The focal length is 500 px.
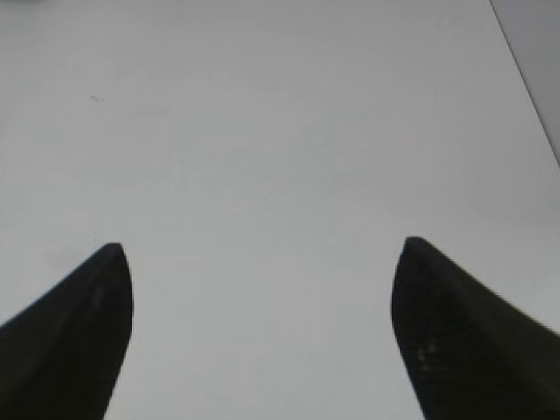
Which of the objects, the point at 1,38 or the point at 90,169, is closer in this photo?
the point at 90,169

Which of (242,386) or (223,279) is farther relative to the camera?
(223,279)

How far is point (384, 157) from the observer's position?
0.416 meters

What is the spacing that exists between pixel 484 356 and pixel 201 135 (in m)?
0.352

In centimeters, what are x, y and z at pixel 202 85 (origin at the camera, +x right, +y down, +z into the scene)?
(-6.9, -11.1, 44.4)

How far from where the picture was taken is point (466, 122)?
44.7 centimetres

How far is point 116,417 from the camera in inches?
11.49

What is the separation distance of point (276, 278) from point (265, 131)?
133mm

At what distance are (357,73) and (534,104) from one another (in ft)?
0.541

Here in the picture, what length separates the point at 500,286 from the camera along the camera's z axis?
1.182 ft

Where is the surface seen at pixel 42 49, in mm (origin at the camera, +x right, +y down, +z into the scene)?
(-215, -146, 451)

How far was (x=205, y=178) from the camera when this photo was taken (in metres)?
0.388

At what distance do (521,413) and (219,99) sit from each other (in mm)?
393

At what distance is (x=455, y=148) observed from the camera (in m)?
0.429

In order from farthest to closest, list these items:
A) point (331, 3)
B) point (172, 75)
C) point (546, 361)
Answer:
point (331, 3)
point (172, 75)
point (546, 361)

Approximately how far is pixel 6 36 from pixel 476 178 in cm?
43.3

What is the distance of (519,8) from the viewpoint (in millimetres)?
498

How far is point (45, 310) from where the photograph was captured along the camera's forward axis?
3.43 inches

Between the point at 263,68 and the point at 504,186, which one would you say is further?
the point at 263,68

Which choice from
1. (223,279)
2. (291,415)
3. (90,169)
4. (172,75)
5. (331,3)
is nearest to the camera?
(291,415)

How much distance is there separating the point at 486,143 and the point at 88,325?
0.409 m

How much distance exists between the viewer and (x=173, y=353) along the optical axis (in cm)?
31.4

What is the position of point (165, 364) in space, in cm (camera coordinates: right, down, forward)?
(-6.9, 9.2, 31.0)
